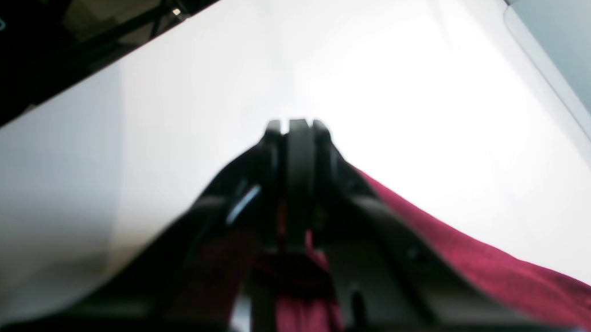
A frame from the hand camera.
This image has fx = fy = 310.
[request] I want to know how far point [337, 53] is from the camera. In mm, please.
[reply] 330 mm
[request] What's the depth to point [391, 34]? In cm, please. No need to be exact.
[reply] 38 cm
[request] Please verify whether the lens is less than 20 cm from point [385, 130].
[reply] No
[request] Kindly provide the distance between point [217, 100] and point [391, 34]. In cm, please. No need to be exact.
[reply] 25 cm
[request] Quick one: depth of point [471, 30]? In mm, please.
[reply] 475 mm
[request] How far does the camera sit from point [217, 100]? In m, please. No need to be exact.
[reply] 0.25 m
